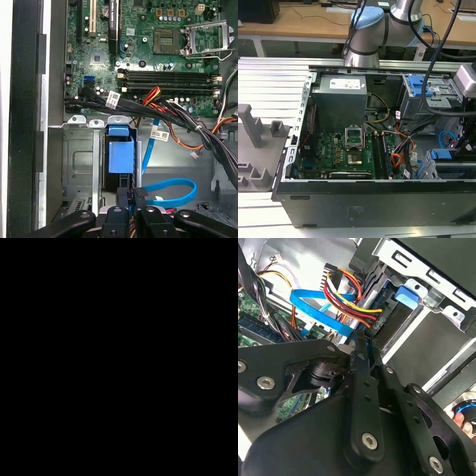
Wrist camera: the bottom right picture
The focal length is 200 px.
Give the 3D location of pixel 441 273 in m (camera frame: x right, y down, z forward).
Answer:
(0.051, -0.050, 0.120)

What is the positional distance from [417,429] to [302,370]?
0.189 ft

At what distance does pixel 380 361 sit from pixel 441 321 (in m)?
0.129

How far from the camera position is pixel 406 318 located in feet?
0.505

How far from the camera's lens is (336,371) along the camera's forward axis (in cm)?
11.0

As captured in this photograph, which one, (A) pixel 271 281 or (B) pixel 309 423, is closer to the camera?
(B) pixel 309 423

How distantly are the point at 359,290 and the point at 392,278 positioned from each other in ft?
0.200

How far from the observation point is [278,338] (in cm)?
29.7

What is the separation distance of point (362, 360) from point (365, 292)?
0.100 m

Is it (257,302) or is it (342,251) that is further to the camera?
(342,251)

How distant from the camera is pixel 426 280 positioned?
0.124 m

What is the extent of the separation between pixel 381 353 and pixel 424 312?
1.86 inches

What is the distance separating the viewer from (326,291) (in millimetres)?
156

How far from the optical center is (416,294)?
0.459 ft

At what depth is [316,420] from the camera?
0.069 m

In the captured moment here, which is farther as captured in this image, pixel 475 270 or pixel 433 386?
pixel 433 386

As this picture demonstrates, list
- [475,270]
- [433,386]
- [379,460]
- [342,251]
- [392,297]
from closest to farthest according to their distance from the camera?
[379,460] < [475,270] < [392,297] < [433,386] < [342,251]

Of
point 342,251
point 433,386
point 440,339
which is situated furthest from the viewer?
point 342,251

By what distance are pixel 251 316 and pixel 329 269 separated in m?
0.204

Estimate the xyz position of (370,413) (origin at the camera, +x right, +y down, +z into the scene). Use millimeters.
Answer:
(5, 21, 74)

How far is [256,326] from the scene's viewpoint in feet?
0.947

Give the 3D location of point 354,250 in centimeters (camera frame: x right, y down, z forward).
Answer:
(-0.3, -14.4, 26.4)

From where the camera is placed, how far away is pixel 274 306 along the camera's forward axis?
0.299 meters
